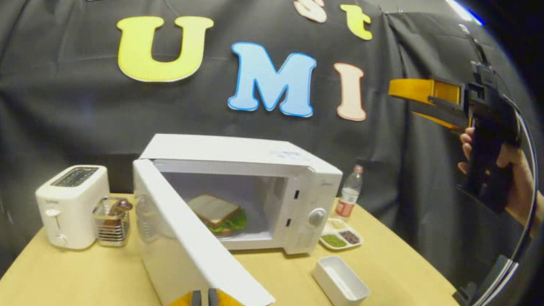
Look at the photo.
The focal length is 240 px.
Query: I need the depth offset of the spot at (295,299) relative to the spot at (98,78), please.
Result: Close to -18.5 centimeters.
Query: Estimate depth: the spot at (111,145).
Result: Roughly 65.3 centimeters.
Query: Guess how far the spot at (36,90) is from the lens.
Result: I'd estimate 46.8 centimeters.
